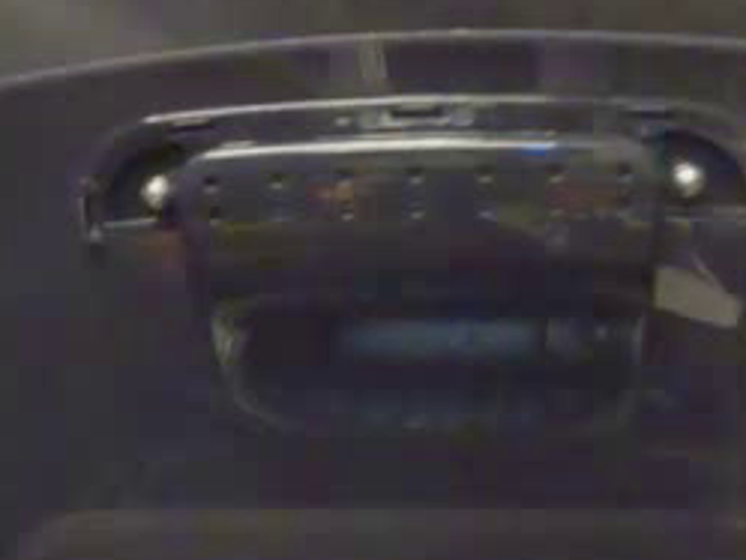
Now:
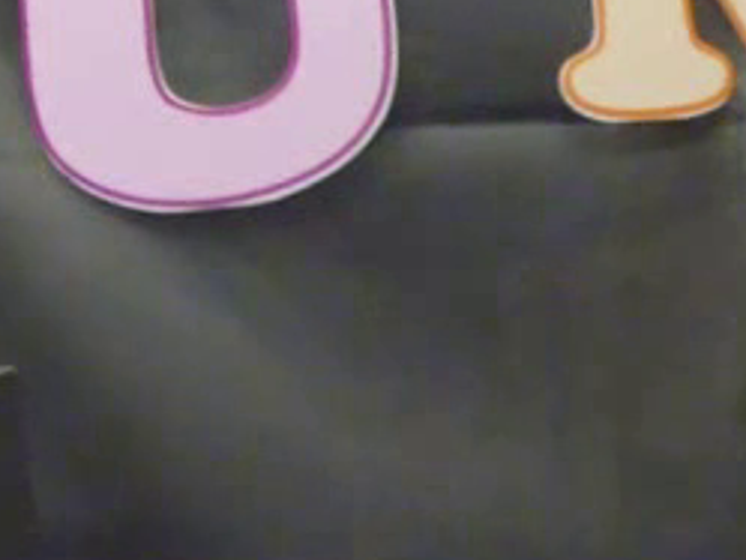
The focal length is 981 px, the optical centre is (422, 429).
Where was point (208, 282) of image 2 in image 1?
out of view
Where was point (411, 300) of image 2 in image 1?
[404, 24]
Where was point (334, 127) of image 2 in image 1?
out of view
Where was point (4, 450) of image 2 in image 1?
out of view
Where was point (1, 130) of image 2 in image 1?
out of view
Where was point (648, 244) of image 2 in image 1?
out of view
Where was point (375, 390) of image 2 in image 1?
hidden
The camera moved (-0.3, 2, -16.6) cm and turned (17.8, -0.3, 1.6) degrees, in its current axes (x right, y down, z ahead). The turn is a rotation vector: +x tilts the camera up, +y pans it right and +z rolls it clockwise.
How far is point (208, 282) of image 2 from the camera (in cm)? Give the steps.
In image 1: out of view, so can't triangulate
Depth ≈ 64.5 cm
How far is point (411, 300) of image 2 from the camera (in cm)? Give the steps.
In image 1: (404, 24)
Lens distortion: too large to triangulate
Depth ≈ 63.7 cm
